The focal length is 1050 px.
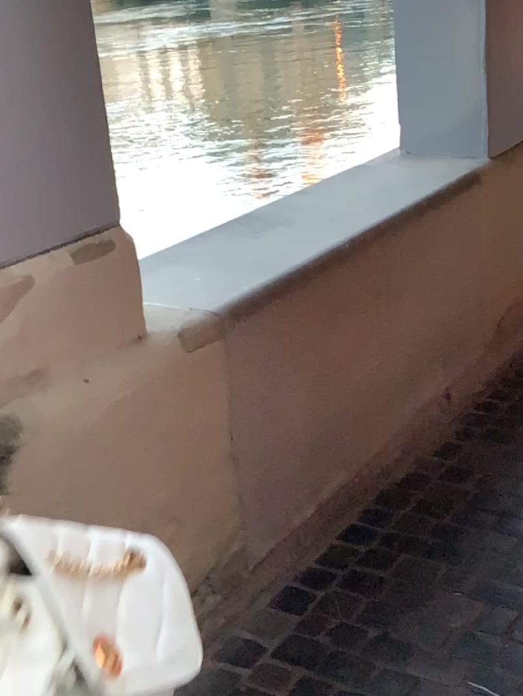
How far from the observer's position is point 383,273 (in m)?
2.64

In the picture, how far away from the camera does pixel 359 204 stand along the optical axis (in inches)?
110

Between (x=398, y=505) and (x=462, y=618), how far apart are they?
505 mm

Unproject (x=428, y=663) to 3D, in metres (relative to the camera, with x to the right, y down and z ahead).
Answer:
(0.33, 0.62, 2.08)

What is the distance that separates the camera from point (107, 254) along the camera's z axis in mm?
1893

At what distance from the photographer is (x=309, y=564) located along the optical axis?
8.04ft

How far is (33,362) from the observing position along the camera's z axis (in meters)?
1.77

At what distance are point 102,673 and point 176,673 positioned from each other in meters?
0.09

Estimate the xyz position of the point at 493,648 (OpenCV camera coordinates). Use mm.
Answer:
(461, 599, 2098)

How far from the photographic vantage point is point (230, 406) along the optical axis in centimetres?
216

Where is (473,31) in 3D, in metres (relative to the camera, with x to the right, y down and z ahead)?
(0.63, -0.94, 3.07)

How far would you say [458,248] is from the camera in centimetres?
298

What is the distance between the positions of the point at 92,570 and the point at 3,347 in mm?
951

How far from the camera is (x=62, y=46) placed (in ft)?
5.65

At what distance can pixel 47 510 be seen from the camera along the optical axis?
5.92 feet

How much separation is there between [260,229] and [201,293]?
1.54ft

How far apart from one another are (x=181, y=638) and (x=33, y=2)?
1.16 m
